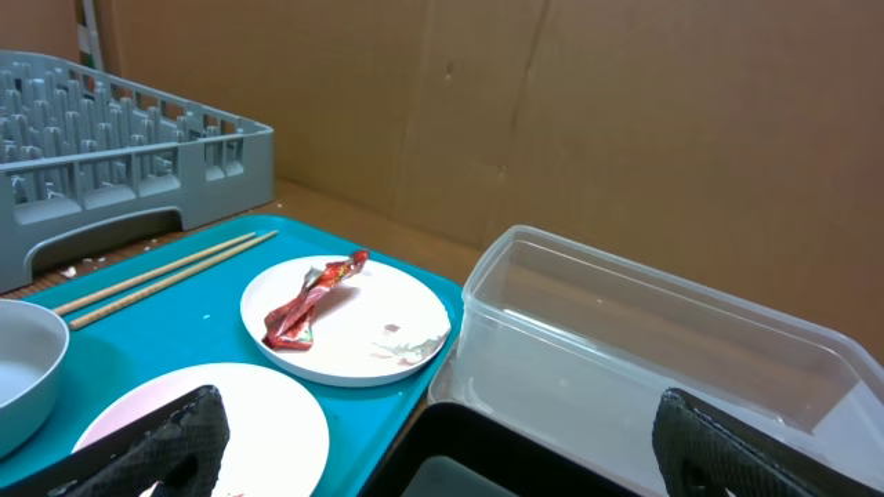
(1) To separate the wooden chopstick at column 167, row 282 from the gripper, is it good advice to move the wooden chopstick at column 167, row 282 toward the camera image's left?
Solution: yes
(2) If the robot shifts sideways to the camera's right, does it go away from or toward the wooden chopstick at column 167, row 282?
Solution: away from
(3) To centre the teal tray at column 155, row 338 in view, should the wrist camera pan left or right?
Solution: left
